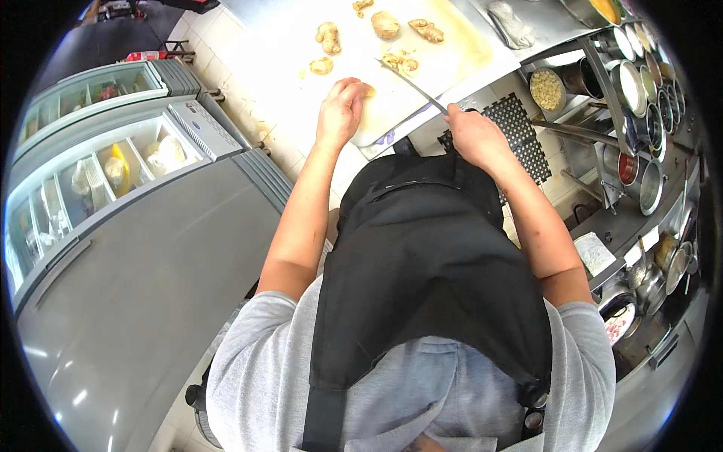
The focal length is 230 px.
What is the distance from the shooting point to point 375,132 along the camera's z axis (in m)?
0.457

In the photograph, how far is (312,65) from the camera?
366 millimetres

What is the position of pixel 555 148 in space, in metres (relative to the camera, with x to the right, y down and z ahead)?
(1.229, -0.549, 1.005)

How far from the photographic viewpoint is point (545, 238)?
272 mm

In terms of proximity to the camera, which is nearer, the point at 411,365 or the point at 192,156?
the point at 411,365

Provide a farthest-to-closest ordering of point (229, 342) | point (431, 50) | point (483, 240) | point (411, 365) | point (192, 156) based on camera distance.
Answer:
point (192, 156), point (431, 50), point (483, 240), point (229, 342), point (411, 365)

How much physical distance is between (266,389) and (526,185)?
0.405 metres

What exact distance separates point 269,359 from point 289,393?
0.138ft

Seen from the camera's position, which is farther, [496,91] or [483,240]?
[496,91]

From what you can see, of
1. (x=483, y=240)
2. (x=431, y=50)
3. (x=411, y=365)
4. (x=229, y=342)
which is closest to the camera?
(x=411, y=365)

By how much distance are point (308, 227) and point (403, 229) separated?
0.191m

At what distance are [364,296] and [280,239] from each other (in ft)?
0.760

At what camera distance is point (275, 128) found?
1.347m

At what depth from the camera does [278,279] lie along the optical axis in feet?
1.141

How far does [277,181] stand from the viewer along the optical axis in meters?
1.130

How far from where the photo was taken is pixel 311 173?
399 mm

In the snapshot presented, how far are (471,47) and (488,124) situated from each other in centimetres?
21.0

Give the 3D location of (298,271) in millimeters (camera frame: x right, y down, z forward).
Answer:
(-105, 61, 371)

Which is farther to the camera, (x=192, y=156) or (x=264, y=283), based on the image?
(x=192, y=156)

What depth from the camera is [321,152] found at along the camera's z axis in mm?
393

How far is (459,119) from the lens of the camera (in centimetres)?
30.6

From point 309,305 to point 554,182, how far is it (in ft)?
5.343

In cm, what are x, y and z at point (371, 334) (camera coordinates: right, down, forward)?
(0.8, 8.6, 18.8)
